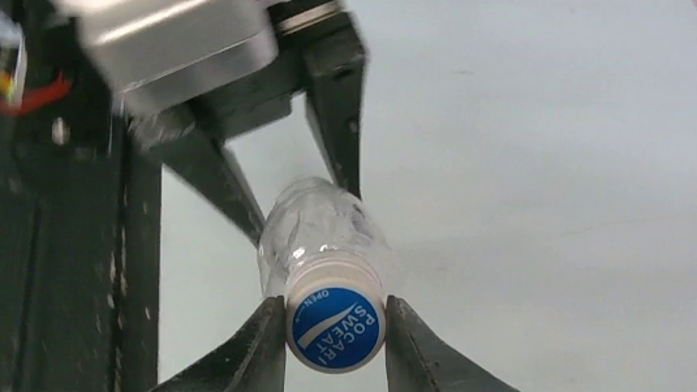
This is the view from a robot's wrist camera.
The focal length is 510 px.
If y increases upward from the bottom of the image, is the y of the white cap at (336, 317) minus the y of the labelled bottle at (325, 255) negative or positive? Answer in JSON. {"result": "negative"}
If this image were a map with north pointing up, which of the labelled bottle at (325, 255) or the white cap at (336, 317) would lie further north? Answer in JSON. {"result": "the labelled bottle"}
